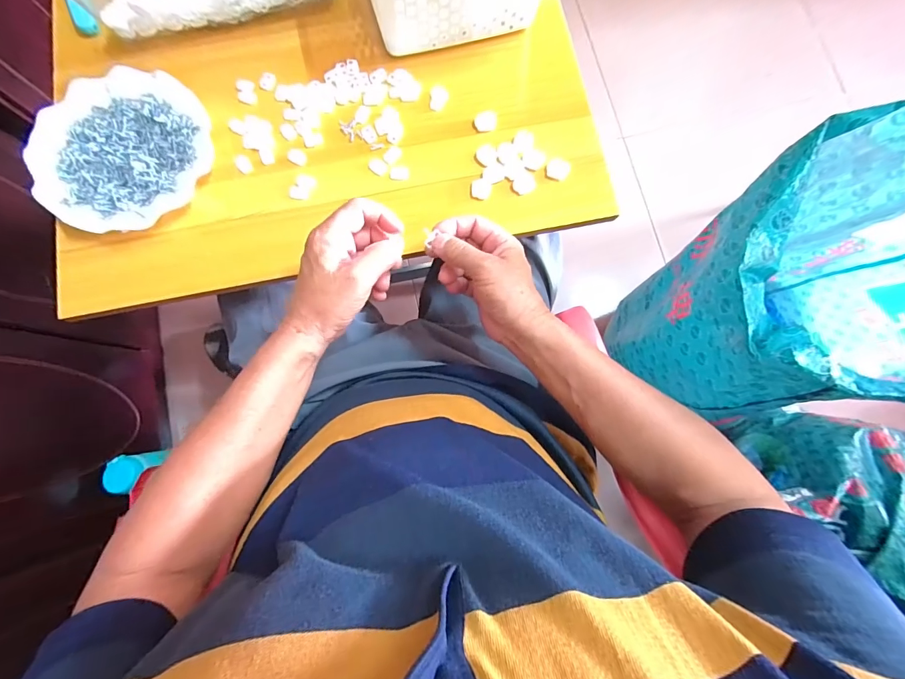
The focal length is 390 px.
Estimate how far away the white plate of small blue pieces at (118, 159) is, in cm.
42.2
